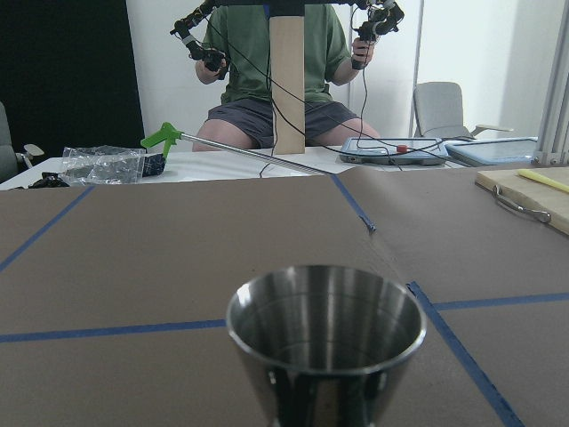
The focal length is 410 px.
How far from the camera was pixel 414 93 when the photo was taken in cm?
214.9

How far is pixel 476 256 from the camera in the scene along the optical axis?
42.7cm

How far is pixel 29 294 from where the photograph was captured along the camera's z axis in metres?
0.380

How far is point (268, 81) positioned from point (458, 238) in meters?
0.955

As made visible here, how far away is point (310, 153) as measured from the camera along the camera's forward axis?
4.324 ft

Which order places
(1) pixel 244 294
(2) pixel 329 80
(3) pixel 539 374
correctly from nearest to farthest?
(1) pixel 244 294 < (3) pixel 539 374 < (2) pixel 329 80

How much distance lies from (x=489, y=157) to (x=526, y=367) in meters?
0.934

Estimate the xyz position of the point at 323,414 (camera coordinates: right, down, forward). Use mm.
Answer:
(16, 82, 171)

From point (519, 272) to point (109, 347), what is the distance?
36.8 cm

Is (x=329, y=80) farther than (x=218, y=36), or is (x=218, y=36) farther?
(x=329, y=80)

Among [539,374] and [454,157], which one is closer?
[539,374]

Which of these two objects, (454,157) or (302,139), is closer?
(454,157)

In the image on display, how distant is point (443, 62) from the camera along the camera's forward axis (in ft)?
8.382

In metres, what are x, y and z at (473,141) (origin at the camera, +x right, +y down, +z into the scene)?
(0.574, -0.225, 1.260)

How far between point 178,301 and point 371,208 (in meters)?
0.301

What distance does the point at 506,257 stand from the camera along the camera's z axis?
0.424 metres

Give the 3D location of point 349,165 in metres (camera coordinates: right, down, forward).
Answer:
(0.183, -0.144, 1.168)

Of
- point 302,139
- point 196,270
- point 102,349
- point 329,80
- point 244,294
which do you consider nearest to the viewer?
point 244,294

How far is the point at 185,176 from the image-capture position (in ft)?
3.564

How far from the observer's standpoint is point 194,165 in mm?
1192

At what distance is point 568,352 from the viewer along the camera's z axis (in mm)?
290

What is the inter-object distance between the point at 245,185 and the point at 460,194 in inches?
12.86

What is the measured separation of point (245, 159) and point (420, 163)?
50.4 cm
